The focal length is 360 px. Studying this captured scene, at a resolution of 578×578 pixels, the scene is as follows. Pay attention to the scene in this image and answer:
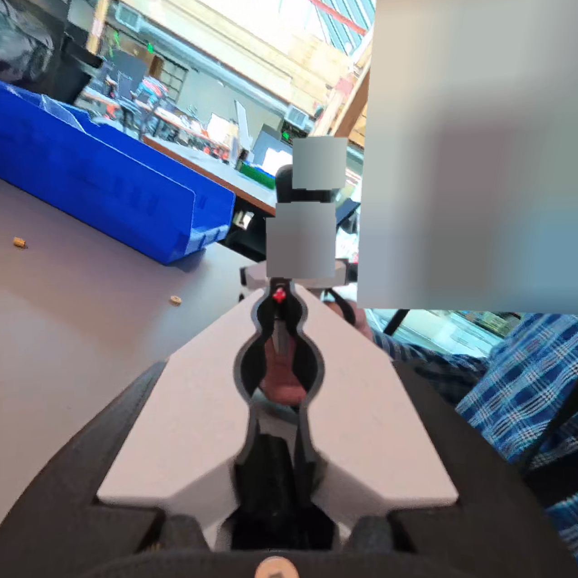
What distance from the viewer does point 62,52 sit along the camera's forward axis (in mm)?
1930

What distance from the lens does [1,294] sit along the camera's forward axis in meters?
0.268

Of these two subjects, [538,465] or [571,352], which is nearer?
[538,465]

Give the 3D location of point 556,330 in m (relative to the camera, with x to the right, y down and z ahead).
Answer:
(0.183, 0.031, 0.254)

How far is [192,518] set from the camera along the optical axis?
0.198ft

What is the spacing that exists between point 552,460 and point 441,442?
0.168 m

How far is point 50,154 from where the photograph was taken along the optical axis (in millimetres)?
450

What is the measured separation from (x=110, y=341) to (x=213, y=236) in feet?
1.028

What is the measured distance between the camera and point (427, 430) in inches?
2.89

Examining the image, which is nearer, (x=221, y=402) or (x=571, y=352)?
(x=221, y=402)

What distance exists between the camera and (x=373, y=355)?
96 mm

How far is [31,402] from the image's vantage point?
19.5cm

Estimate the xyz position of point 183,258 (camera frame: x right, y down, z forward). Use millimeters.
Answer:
(-157, -40, 542)

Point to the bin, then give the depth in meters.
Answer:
(89, 176), 0.452 meters

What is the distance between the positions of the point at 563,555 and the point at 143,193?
47.7 centimetres

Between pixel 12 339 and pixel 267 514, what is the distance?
0.198 m

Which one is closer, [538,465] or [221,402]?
[221,402]

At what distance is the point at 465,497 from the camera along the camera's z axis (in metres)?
0.060
